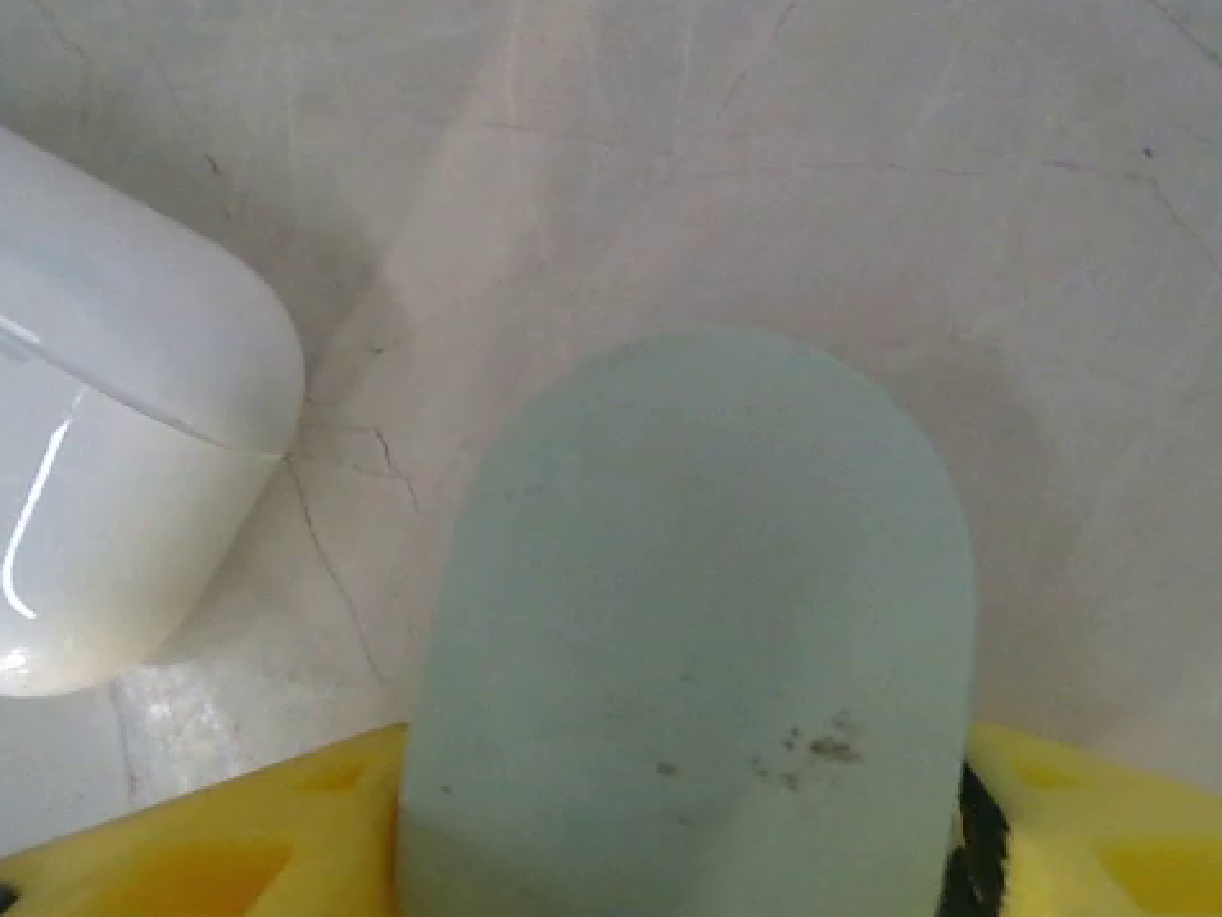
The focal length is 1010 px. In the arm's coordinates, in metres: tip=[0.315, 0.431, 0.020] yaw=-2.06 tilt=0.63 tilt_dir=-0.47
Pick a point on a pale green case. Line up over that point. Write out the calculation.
Pale green case: pixel (686, 651)
Going straight down, the gripper lands at: (689, 777)
Offset right in the image ~ 0.000 m
Offset up in the image ~ 0.013 m
Image right, in the arm's axes = (cos(yaw), sin(yaw)) = (cos(-2.06), sin(-2.06)) = (-0.470, -0.883)
Image up, in the arm's axes = (-sin(yaw), cos(yaw)) = (0.883, -0.470)
Move = offset right * image right + offset up * image up = 0.000 * (-0.470, -0.883) + 0.013 * (0.883, -0.470) = (0.011, -0.006) m
Goal = tip + move = (0.315, 0.431) + (0.011, -0.006) = (0.326, 0.425) m
Length of the move = sqrt(0.011**2 + (-0.006)**2) = 0.013 m
Lined up to begin with (within 0.02 m)? 0.013 < 0.02, so yes
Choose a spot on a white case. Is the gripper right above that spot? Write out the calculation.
White case: pixel (44, 445)
Going straight down, the gripper lands at: (689, 777)
Offset right in the image ~ -0.053 m
Offset up in the image ~ 0.030 m
Image right, in the arm's axes = (cos(yaw), sin(yaw)) = (cos(-2.06), sin(-2.06)) = (-0.470, -0.883)
Image up, in the arm's axes = (-sin(yaw), cos(yaw)) = (0.883, -0.470)
Move = offset right * image right + offset up * image up = -0.053 * (-0.470, -0.883) + 0.030 * (0.883, -0.470) = (0.051, 0.033) m
Goal = tip + move = (0.315, 0.431) + (0.051, 0.033) = (0.366, 0.464) m
Length of the move = sqrt(0.051**2 + 0.033**2) = 0.061 m
Lined up (within 0.02 m)? 0.061 >= 0.02, so no
